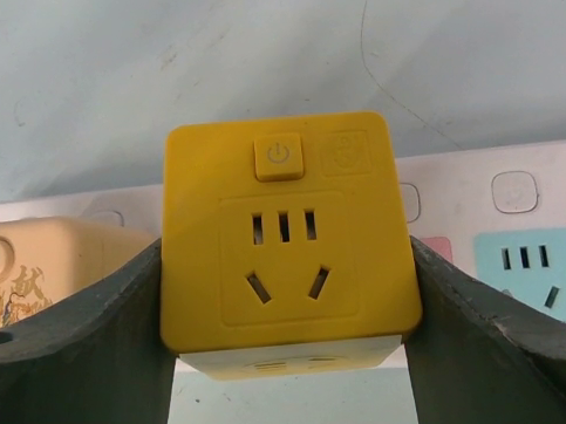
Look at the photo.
Tell me the distance from the camera to point column 554, row 303. (Unit: cm) Return JSON.

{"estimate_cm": 17.2}

Which is closer: point column 292, row 344, point column 193, row 46? Return JSON.

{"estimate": "point column 292, row 344"}

Of point column 271, row 401 and point column 292, row 168, which is a longer way from the camera? Return JSON.

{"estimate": "point column 271, row 401"}

